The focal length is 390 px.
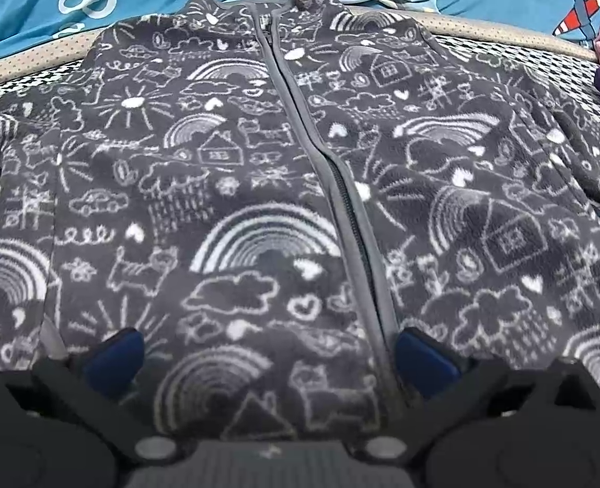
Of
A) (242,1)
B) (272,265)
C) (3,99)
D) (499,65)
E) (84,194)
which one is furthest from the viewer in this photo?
(242,1)

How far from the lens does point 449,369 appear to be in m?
0.105

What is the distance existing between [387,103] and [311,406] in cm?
22.1

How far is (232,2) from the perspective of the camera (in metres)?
0.366

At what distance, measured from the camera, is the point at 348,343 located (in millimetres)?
145

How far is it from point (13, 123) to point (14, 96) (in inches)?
2.04

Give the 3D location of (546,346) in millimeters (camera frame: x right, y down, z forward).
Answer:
(107, 43, 140)

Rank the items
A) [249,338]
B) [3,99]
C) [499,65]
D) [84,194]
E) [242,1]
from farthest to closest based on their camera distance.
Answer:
[242,1], [499,65], [3,99], [84,194], [249,338]

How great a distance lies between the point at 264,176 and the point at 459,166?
11.0cm

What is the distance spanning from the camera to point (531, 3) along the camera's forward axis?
1.471ft

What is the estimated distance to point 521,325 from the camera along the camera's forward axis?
148 millimetres

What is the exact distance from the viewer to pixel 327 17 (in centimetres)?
33.5

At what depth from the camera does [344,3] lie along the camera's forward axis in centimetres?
39.6

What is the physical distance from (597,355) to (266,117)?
23.9cm

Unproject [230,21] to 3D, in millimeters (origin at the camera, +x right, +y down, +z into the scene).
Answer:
(-63, -213, 327)

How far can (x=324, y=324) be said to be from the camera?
0.150 metres

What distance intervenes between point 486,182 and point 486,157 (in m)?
0.046

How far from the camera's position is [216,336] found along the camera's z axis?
0.440 ft

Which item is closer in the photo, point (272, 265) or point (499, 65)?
point (272, 265)

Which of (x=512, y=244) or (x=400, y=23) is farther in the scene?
(x=400, y=23)

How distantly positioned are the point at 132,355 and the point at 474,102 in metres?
0.265

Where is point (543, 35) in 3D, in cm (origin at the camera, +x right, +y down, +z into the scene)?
(38.8, -32.1, 46.0)
